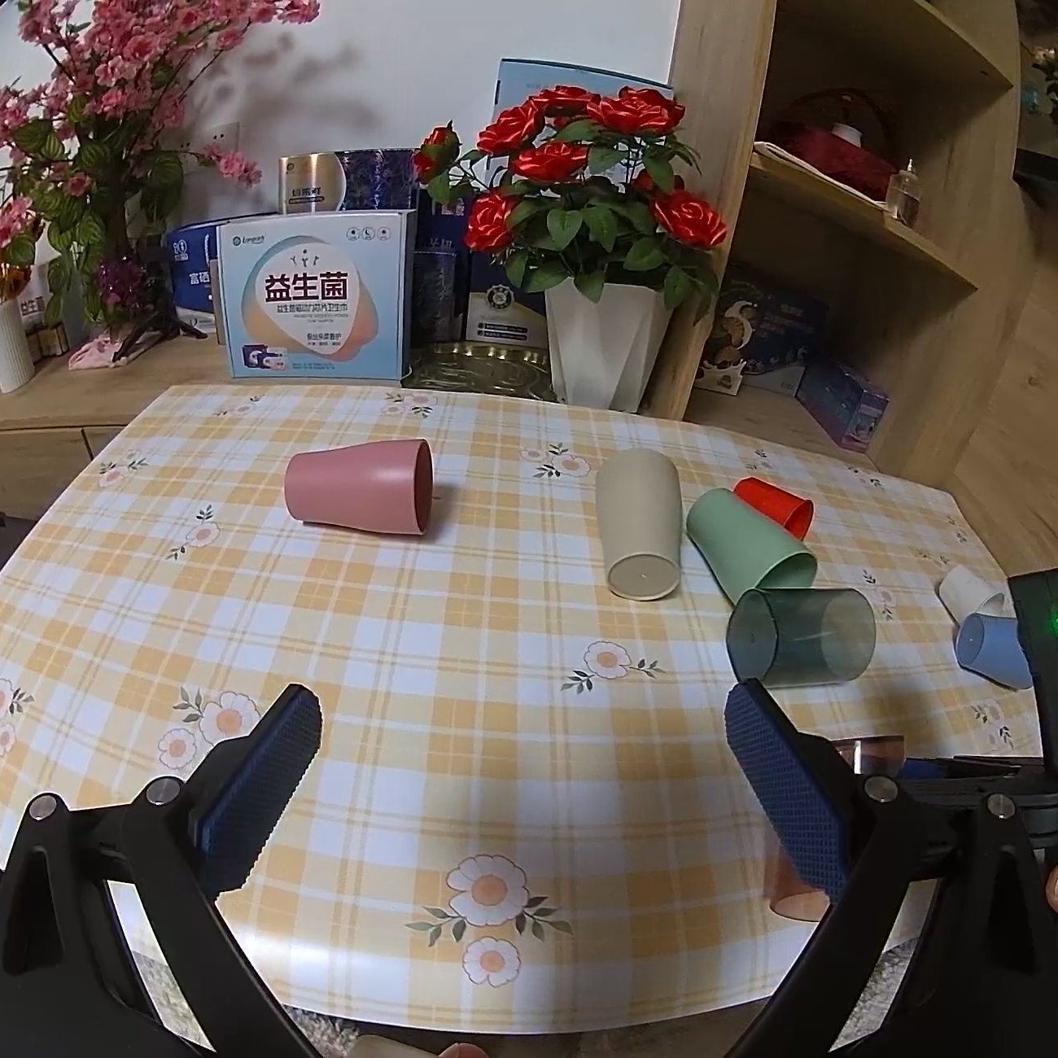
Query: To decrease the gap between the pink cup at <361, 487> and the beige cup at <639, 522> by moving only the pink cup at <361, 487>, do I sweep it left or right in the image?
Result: right
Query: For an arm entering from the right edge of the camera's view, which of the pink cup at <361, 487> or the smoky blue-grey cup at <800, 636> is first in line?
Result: the smoky blue-grey cup
